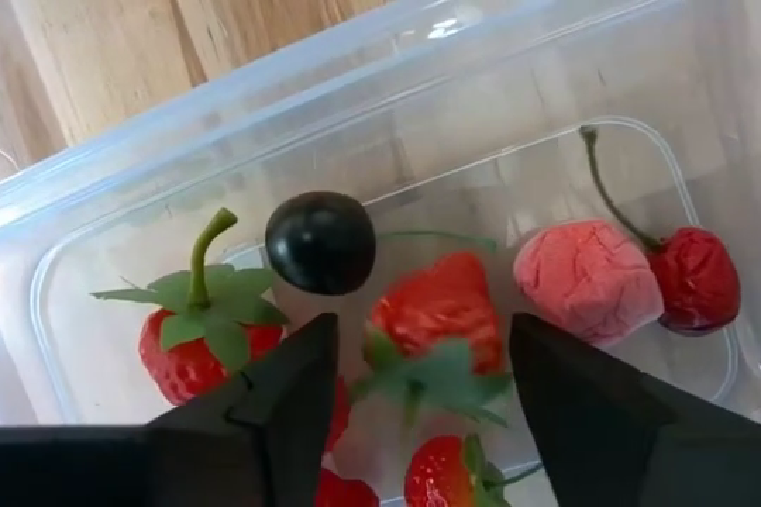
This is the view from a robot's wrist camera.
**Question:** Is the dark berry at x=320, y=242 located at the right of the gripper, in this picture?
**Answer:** No

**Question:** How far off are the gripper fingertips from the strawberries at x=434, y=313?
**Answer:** 0.5 in

